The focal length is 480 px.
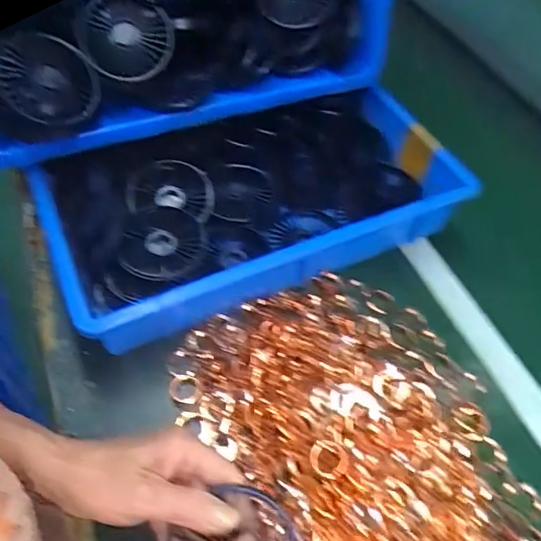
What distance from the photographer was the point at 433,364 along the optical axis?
1.567ft

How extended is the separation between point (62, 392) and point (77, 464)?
0.14 meters

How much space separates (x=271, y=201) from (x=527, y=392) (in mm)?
334

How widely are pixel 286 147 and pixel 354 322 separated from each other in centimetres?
23.6

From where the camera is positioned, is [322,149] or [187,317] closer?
[187,317]

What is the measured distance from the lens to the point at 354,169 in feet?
2.04

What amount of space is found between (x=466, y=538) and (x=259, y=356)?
0.719 ft

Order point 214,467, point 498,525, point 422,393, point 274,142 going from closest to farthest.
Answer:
point 214,467 < point 498,525 < point 422,393 < point 274,142

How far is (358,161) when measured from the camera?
623 millimetres

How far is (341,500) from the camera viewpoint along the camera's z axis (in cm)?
36.6

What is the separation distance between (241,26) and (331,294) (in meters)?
0.32

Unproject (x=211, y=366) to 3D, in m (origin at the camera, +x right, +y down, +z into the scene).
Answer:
(-0.055, 0.090, 0.456)

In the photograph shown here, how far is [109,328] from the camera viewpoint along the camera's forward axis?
405mm

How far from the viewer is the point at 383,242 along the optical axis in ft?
1.70

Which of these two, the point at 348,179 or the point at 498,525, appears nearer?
the point at 498,525

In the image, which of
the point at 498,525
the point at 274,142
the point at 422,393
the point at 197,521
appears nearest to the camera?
the point at 197,521

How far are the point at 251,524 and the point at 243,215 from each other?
312 millimetres

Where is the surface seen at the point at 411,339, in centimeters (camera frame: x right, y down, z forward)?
(14.4, 7.0, 49.5)

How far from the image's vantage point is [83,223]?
473 millimetres

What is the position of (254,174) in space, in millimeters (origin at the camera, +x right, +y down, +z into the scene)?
(-18, -113, 570)

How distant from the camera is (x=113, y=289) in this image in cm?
46.4

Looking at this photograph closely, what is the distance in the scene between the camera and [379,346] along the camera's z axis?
1.564 feet

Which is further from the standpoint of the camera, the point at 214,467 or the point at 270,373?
the point at 270,373
